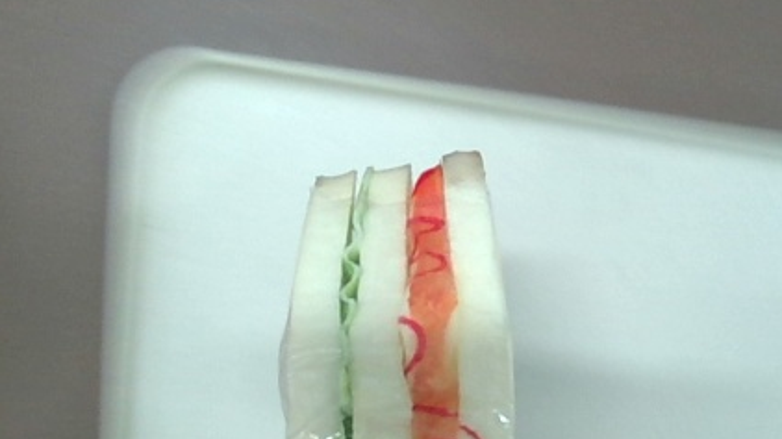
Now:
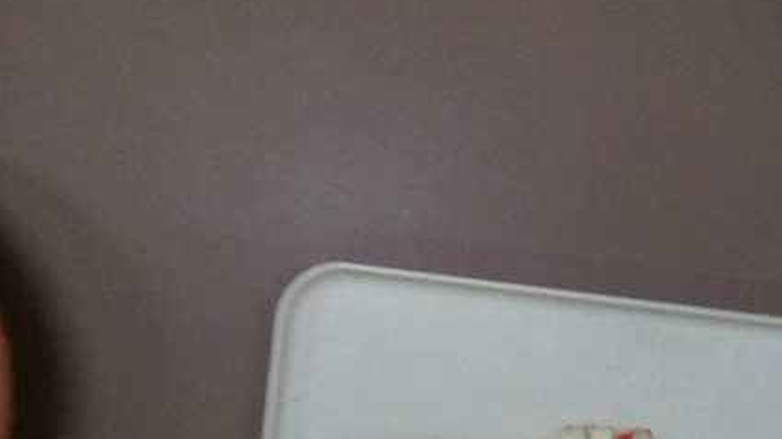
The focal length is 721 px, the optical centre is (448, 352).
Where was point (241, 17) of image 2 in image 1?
out of view
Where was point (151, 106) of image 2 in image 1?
out of view
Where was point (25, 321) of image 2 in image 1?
out of view
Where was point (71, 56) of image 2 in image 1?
out of view
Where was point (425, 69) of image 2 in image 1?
out of view
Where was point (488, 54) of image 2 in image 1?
out of view
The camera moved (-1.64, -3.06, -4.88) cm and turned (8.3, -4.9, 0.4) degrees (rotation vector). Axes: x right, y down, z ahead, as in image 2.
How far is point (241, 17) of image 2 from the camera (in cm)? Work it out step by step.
Match in image 1: out of view, so can't triangulate
Depth ≈ 38.3 cm
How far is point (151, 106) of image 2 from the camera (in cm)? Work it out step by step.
Match in image 1: out of view, so can't triangulate
Depth ≈ 38.6 cm
